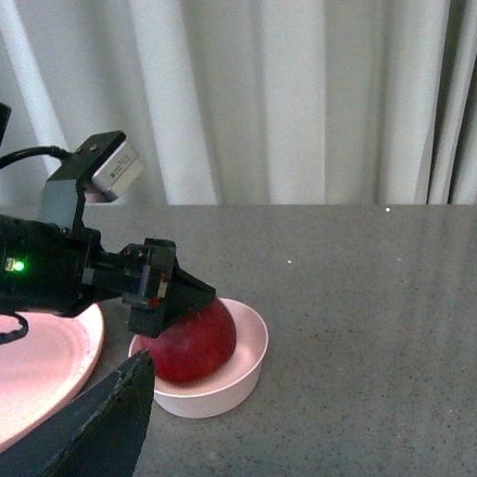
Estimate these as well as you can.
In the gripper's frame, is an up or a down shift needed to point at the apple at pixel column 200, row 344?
Down.
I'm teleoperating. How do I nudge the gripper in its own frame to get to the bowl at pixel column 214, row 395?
74 mm to the left; 190 mm down; 168 mm forward.
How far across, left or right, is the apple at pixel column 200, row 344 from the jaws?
87 mm to the left.
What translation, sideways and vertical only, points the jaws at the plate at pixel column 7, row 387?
267 mm to the left; 215 mm down.
